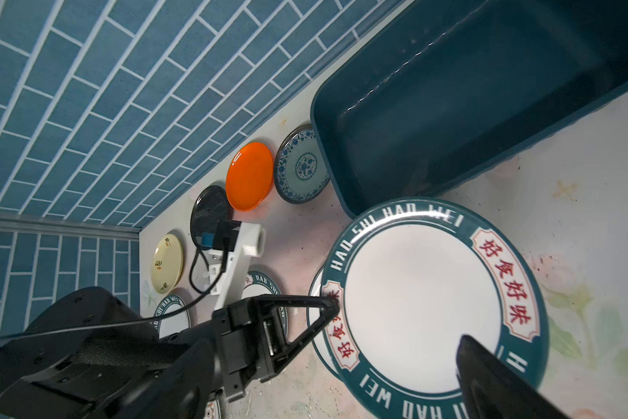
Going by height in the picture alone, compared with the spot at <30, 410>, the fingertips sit higher.
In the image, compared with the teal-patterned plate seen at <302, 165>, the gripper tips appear lower.
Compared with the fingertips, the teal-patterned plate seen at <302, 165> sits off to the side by 5.1 cm to the left.
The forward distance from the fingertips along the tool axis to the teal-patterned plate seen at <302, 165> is 42.0 cm.
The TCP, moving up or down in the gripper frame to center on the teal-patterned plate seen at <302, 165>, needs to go 6.3 cm down.
